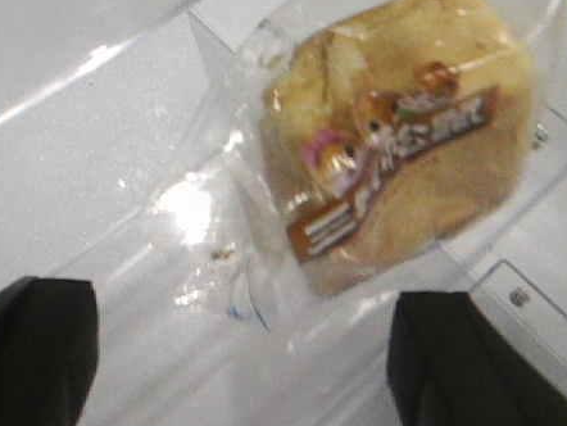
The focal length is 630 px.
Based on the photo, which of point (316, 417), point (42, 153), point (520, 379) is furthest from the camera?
point (42, 153)

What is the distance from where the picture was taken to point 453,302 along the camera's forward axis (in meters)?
0.11

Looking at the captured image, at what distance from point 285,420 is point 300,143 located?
0.18 meters

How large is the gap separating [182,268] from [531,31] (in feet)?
0.83

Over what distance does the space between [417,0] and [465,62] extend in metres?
0.03

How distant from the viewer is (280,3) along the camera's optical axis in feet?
1.29

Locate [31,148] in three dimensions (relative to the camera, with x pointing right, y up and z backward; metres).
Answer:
(-0.141, 0.036, -0.345)

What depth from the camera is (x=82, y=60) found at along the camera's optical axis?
1.218ft

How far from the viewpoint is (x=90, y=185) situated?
33.6 centimetres

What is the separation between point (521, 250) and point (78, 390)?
268 millimetres

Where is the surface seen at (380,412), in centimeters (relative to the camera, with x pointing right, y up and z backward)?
(4.3, -9.0, -29.2)

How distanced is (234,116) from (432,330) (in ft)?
0.28

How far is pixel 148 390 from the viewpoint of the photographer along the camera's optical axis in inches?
11.46

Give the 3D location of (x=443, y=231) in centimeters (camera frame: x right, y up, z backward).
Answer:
(5.0, -0.6, -20.0)

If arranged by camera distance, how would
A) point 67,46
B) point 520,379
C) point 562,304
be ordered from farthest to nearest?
point 67,46
point 562,304
point 520,379

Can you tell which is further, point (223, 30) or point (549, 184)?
point (223, 30)

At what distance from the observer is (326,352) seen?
30.3 cm

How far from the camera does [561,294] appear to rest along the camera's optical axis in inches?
12.41

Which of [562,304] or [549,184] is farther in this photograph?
[549,184]

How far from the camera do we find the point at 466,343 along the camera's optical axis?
0.10 metres

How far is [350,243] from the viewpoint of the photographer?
0.16 metres

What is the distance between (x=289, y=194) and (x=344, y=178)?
1.4 cm

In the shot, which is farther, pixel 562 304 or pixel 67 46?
pixel 67 46
